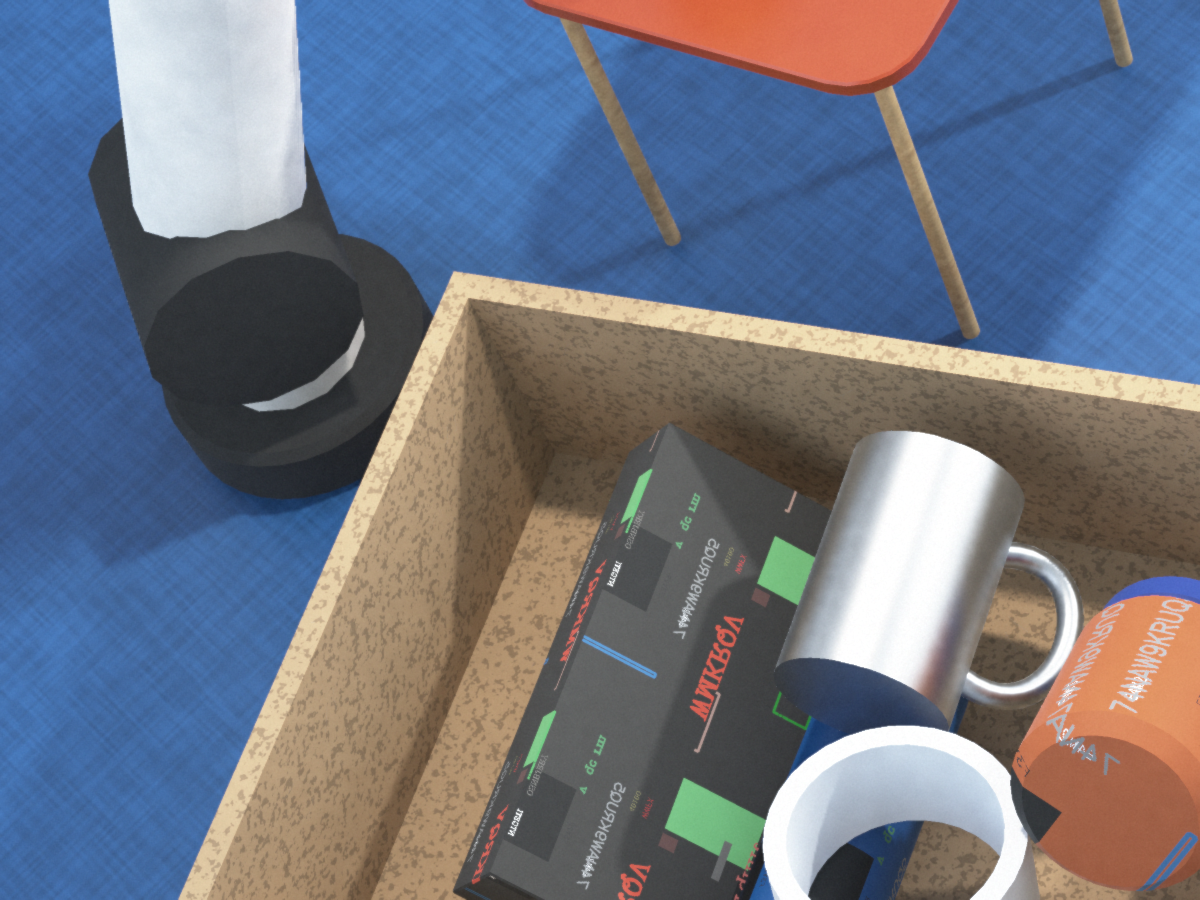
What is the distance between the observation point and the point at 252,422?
150.6 centimetres

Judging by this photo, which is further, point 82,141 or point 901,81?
point 82,141

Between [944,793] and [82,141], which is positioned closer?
[944,793]

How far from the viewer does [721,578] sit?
1359mm

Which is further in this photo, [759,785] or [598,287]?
[598,287]

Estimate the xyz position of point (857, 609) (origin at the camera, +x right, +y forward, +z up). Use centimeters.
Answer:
(9.1, 126.5, -5.7)

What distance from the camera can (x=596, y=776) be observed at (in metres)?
1.314

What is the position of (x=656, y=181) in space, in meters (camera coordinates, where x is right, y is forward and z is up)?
(0.025, 1.558, 0.118)

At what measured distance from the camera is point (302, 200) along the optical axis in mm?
1434

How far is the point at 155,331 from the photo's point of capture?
55.77 inches

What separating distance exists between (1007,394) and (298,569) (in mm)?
343

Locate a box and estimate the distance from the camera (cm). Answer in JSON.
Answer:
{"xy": [658, 693], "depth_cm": 133.4}

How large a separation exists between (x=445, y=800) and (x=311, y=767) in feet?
0.300

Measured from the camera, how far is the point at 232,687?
4.857 ft

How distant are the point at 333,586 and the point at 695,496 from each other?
143mm

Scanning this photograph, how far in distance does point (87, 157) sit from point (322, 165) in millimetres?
122

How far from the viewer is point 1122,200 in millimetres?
1481

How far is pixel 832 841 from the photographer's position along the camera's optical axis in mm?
1279
